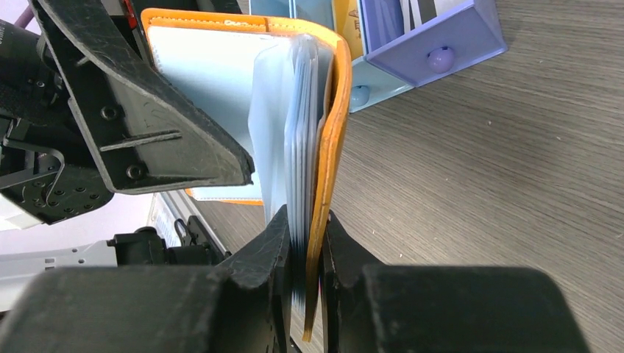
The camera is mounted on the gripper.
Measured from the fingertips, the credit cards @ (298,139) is 7 cm away.
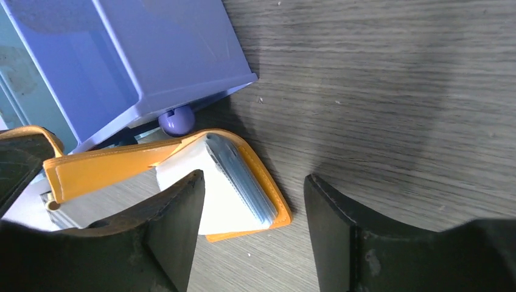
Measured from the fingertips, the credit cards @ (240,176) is 1 cm away.
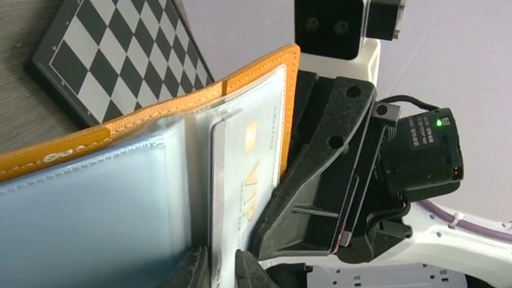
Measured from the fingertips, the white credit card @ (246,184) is 3 cm away.
